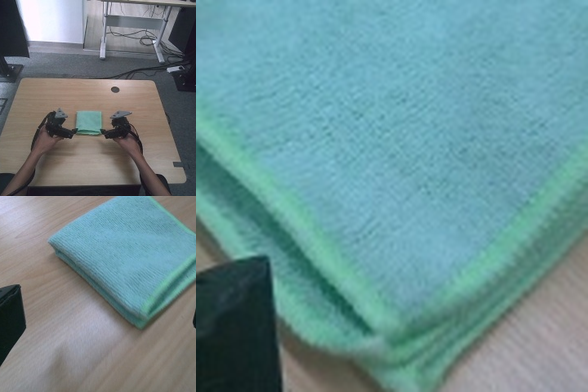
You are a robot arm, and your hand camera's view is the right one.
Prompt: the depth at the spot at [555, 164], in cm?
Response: Estimated at 15.2 cm.

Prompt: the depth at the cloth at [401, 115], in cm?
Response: Estimated at 16.6 cm.

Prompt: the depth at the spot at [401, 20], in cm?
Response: Estimated at 18.2 cm.

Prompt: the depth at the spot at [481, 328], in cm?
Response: Estimated at 14.9 cm.

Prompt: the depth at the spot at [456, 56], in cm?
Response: Estimated at 17.3 cm.

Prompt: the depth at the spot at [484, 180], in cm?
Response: Estimated at 15.4 cm.

